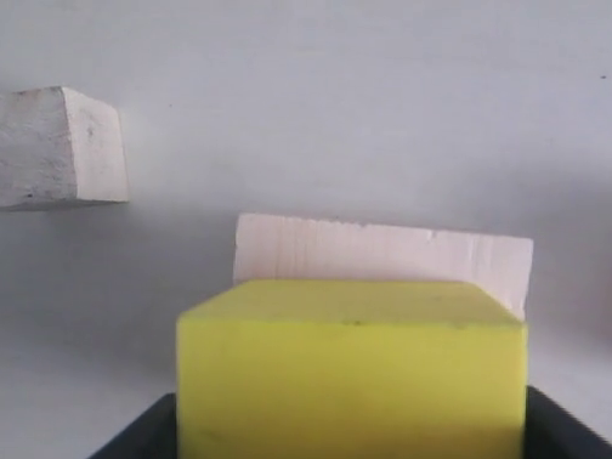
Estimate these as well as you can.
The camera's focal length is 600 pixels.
(1) Sweeping your eyes across this photo in one direction, from which side, left or right, should you start so that the medium pale wood cube @ column 278, row 248 is seen before the large pale wood cube @ column 44, row 146?
Solution: right
(2) If a pointer landed on the medium pale wood cube @ column 278, row 248 when it was meant for the large pale wood cube @ column 44, row 146, which direction would correct it, left or right?
Solution: left
(3) Scanning upward from the bottom edge of the image, which of the medium pale wood cube @ column 278, row 248 or the large pale wood cube @ column 44, row 146 do you hit last?
Solution: the large pale wood cube
